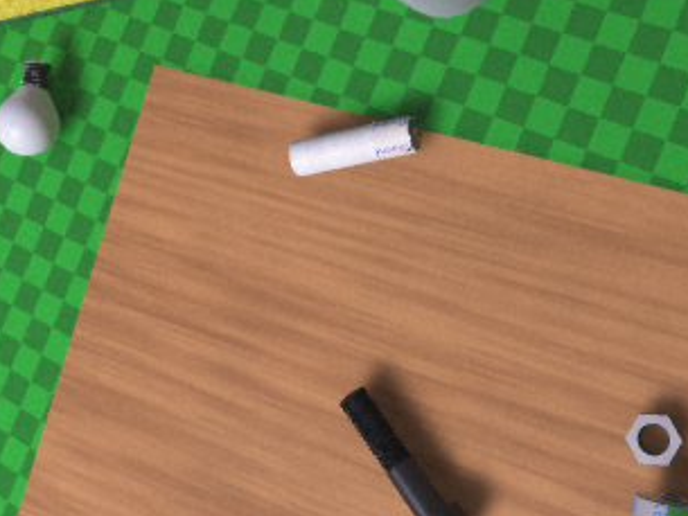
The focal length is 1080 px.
[INFO] d(the bulb @ 30,113, the nut @ 644,451): 285 millimetres
[INFO] d(point 136,327, point 274,116): 106 millimetres
[INFO] d(point 607,61, point 111,248): 221 millimetres
[INFO] d(the bolt @ 407,476, point 231,154): 151 millimetres
[INFO] d(point 269,375, point 605,361): 132 millimetres
